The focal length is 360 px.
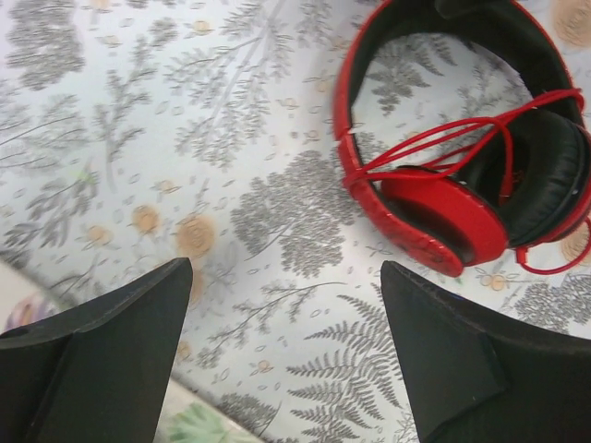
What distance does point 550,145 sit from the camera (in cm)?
20.4

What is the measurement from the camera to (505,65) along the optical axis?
271mm

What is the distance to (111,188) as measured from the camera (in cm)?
26.7

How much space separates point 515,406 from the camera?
0.207 ft

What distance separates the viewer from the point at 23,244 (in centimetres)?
26.8

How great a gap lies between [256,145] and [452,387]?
0.710 ft

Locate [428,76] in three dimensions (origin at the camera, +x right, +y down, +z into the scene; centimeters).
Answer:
(10.5, -11.1, 26.9)

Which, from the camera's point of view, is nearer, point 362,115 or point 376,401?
point 362,115

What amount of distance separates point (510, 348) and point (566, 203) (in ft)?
0.585

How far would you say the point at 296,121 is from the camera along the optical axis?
0.268m

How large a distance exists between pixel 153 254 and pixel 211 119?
4.32 inches

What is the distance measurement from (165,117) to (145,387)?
0.680ft

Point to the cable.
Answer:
[443,144]

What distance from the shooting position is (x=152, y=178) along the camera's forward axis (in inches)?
10.53

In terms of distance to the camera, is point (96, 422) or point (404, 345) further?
point (404, 345)

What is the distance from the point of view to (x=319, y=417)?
11.62 inches

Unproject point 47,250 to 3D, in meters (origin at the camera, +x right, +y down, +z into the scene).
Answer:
(-0.181, 0.019, 0.269)

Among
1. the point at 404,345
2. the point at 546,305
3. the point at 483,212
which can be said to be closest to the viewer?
the point at 404,345
